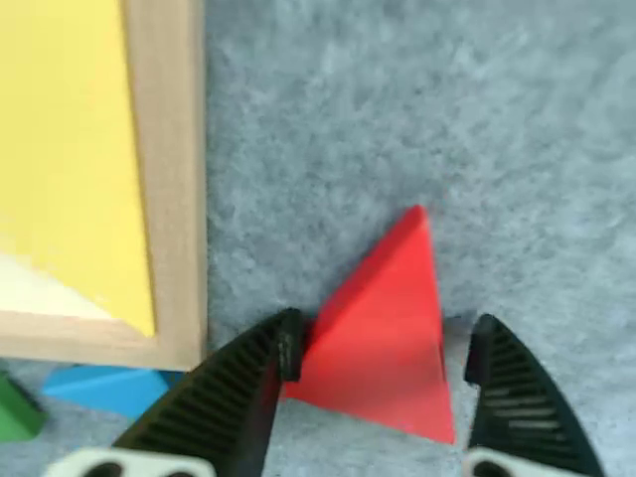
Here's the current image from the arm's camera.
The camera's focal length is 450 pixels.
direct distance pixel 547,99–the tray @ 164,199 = 2.9 inches
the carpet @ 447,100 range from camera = 3.3 inches
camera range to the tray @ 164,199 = 3.4 inches
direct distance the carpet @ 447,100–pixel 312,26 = 1.1 inches
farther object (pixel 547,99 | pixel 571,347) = pixel 571,347
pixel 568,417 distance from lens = 3.2 inches
